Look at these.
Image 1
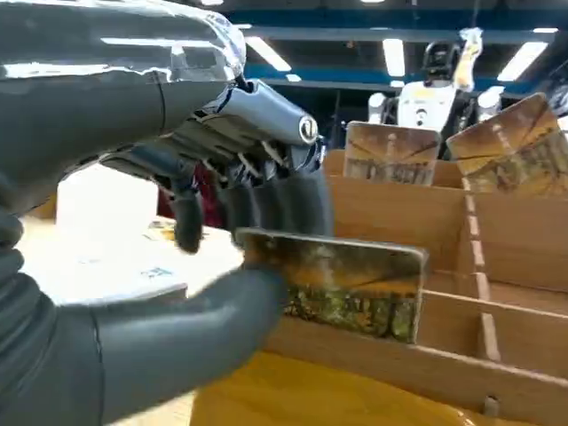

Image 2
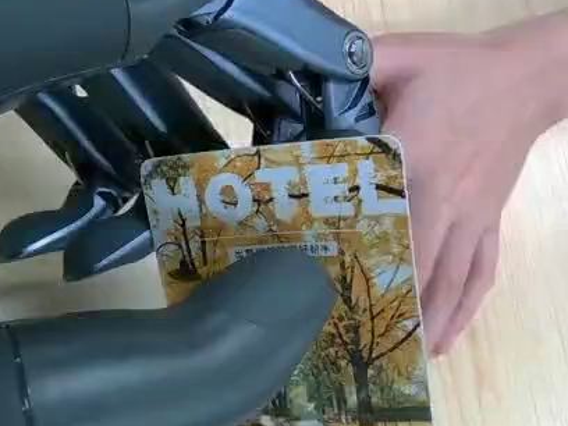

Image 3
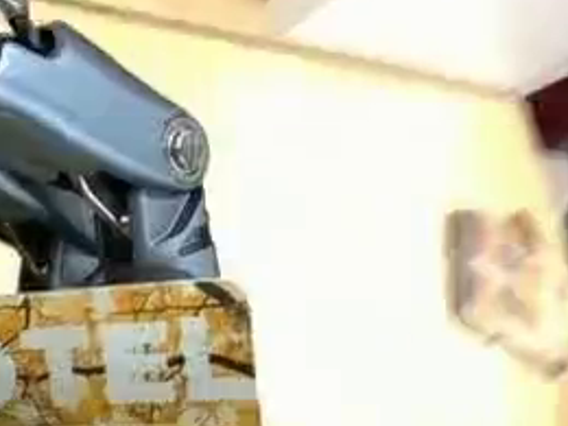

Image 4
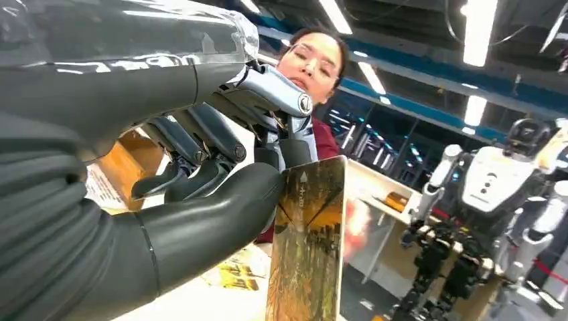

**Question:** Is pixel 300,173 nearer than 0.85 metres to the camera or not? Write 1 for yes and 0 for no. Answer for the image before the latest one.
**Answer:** 1

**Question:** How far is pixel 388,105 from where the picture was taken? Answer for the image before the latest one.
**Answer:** That's 0.411 metres.

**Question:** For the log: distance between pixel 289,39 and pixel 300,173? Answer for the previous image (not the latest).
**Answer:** About 0.057 metres, straight-line.

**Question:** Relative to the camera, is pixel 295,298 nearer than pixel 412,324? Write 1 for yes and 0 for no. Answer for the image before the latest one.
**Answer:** 1

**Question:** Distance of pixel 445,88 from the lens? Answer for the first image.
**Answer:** The depth is 1.812 metres.

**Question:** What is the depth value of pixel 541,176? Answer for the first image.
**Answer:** About 0.208 metres from the camera.

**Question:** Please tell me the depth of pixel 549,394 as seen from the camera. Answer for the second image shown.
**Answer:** I'd estimate 0.254 metres.

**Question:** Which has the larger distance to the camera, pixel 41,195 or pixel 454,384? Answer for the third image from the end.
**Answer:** That's pixel 454,384.

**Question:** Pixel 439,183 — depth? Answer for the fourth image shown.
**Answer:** Depth: 1.712 metres.

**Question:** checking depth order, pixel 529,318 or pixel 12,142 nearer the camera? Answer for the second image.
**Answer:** The nearer one is pixel 12,142.

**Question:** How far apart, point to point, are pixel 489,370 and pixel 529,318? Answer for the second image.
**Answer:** That's roughly 0.037 metres.

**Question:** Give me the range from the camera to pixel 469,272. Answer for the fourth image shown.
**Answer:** Depth: 1.563 metres.

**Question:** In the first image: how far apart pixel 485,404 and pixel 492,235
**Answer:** Around 0.129 metres.

